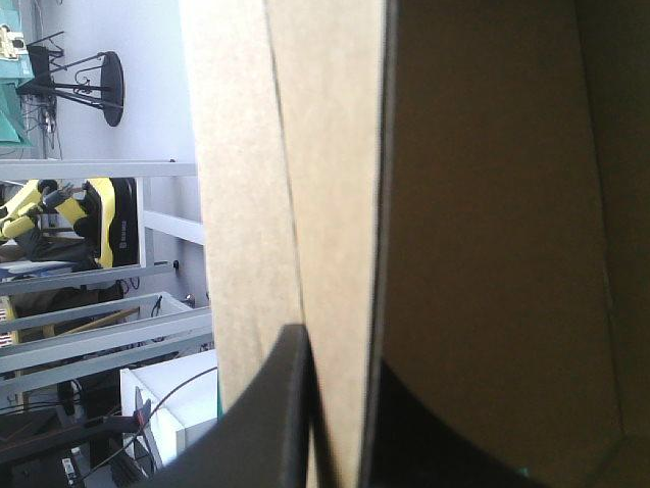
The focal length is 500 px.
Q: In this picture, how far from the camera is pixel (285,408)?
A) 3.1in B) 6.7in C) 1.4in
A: A
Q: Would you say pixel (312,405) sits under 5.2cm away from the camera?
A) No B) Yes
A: A
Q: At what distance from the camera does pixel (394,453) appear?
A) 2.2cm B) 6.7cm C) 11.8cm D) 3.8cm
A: B
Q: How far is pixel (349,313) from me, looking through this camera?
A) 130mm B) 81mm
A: B
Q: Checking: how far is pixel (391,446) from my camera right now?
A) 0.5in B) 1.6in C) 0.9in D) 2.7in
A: D
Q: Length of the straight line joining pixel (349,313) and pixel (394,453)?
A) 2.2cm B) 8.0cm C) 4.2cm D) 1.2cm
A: A
